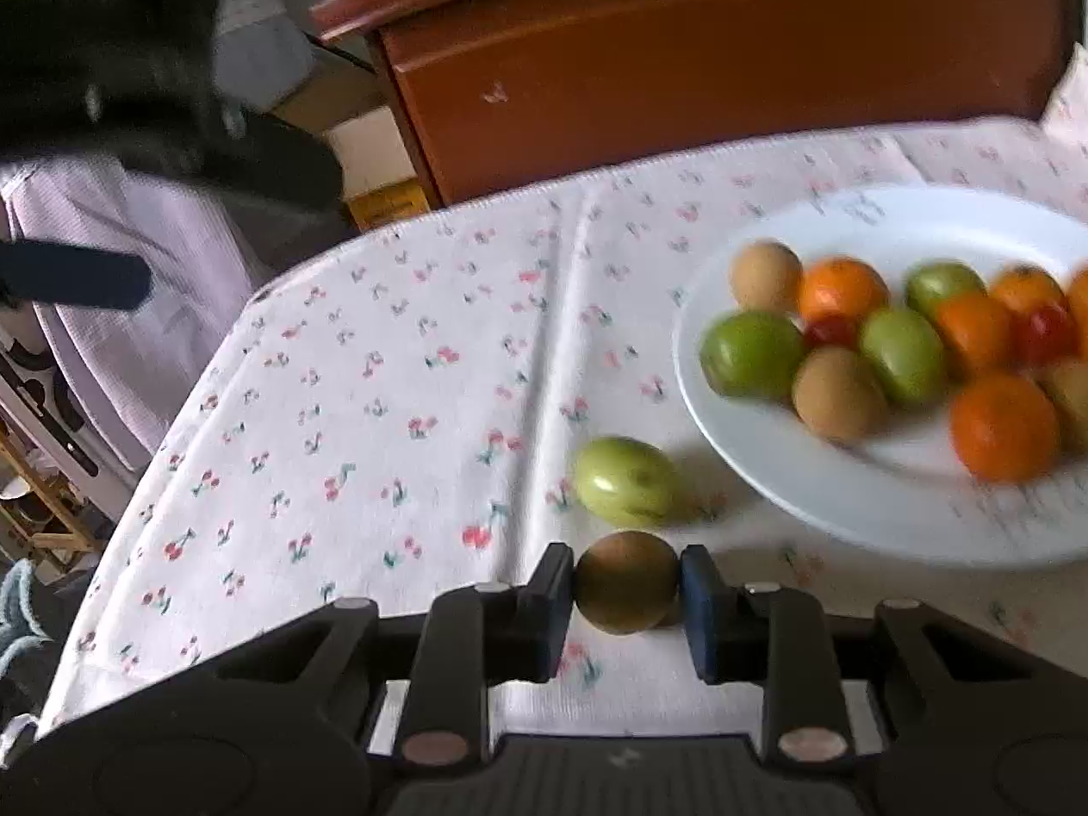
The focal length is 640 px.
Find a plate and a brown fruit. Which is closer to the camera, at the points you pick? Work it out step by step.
Plate: at (917, 511), depth ~ 16.0 cm
Brown fruit: at (628, 582), depth ~ 13.3 cm
Depths: 13.3 < 16.0
Closer: brown fruit
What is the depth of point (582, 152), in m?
0.38
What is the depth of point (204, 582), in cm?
21.4
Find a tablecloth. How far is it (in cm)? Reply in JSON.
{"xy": [391, 416], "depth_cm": 26.2}
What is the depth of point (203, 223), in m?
0.46
